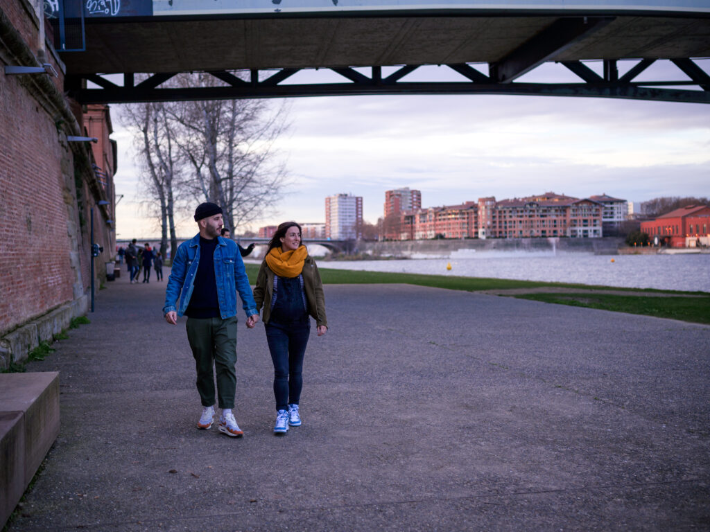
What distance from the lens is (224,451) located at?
5000 mm

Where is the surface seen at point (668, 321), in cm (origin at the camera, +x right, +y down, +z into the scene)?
(627, 110, 1362)

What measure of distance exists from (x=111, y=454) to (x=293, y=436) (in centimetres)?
136

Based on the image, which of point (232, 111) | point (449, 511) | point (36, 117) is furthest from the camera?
point (232, 111)

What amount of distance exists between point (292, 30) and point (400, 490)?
12.1 m

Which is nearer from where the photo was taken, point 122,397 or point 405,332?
point 122,397

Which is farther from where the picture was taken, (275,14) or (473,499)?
(275,14)

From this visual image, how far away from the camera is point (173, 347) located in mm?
10375

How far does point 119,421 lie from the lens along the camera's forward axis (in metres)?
5.85

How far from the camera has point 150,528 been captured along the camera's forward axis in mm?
3588

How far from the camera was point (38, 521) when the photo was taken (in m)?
3.67

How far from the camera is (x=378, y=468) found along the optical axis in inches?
179

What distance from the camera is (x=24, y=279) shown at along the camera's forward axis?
32.1ft

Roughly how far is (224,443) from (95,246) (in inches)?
497

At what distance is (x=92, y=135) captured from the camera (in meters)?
52.7

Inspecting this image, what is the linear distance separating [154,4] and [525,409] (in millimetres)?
10429

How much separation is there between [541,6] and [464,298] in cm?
959

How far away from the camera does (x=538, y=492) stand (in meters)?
4.07

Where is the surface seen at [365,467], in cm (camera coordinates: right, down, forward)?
(7, 135, 458)

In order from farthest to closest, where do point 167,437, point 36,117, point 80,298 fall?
point 80,298 > point 36,117 > point 167,437

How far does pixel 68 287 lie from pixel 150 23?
559 centimetres

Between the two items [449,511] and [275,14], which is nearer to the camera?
[449,511]

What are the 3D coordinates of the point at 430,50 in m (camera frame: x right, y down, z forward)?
(1.77, -5.02, 15.90)
